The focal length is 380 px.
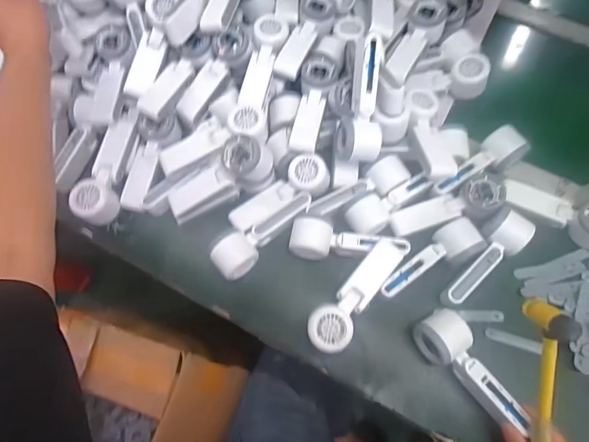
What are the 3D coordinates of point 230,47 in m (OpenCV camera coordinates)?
(-0.100, -0.268, 0.595)

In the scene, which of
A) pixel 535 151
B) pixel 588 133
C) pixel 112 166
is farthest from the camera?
pixel 535 151

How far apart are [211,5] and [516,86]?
987 mm

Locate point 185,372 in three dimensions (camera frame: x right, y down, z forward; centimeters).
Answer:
(-20.0, 28.0, 71.0)

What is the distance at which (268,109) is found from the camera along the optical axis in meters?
0.614

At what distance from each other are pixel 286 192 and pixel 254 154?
90 mm

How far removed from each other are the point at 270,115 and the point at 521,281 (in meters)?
0.453

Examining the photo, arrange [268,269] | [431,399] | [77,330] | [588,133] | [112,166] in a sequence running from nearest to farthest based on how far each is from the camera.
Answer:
1. [431,399]
2. [112,166]
3. [268,269]
4. [77,330]
5. [588,133]

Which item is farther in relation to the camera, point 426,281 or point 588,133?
point 588,133

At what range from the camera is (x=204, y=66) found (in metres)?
0.611

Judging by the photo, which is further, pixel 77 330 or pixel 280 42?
pixel 77 330

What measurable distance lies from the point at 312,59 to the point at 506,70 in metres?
0.890

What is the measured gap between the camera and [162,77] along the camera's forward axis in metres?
0.604

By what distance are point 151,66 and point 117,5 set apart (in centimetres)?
10.2

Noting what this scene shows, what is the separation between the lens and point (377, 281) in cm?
50.4

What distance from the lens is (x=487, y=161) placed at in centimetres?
57.4

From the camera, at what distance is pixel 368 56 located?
50.8 centimetres

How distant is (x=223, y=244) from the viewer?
0.531 m

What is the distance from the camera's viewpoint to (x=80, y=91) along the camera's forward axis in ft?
2.088

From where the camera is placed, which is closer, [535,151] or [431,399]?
[431,399]

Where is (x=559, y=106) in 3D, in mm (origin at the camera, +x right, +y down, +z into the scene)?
(739, -320, 1071)

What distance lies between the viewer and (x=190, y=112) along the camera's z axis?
0.629 metres

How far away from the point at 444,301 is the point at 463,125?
3.105 ft
